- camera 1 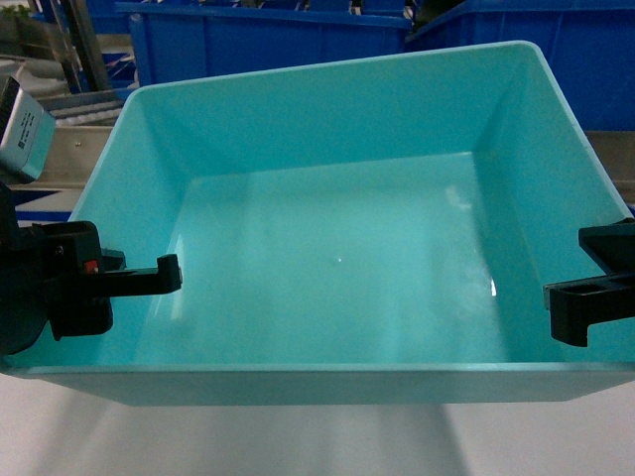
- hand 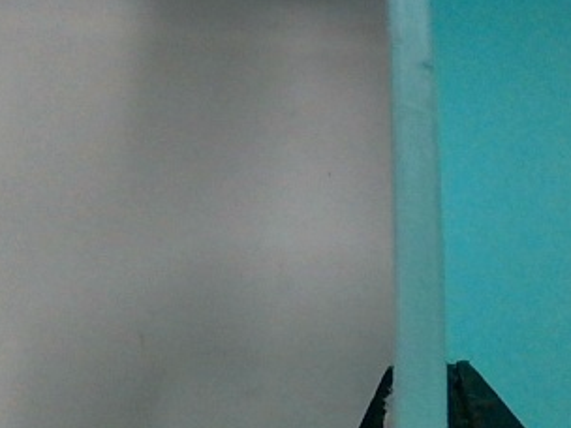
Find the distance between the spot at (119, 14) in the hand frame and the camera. about 17 in
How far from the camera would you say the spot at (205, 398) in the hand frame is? about 11 in
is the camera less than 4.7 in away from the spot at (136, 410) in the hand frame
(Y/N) N
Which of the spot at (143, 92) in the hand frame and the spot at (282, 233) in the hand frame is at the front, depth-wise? the spot at (282, 233) in the hand frame
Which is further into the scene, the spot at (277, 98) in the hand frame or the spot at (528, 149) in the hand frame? the spot at (277, 98) in the hand frame
